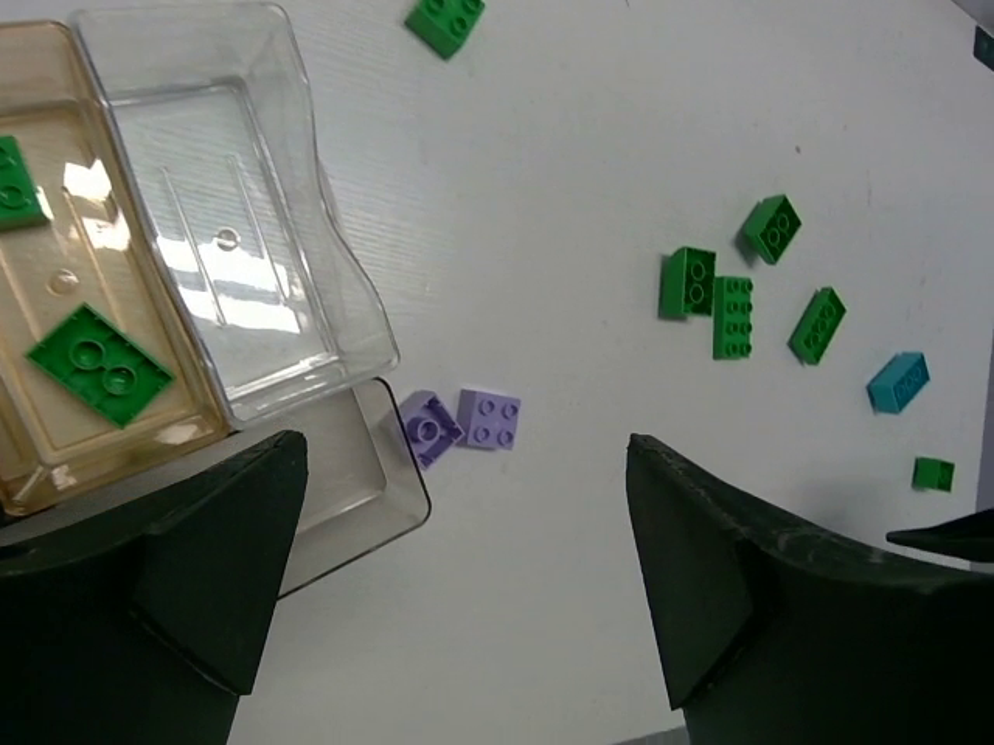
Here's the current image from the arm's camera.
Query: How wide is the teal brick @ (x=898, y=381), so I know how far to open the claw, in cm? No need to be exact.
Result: The teal brick @ (x=898, y=381) is roughly 4 centimeters across.
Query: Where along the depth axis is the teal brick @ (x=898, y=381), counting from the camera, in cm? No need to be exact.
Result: The distance between the lens and the teal brick @ (x=898, y=381) is 57 centimeters.
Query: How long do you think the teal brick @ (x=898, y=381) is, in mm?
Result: A ruler laid along the teal brick @ (x=898, y=381) would read about 73 millimeters.
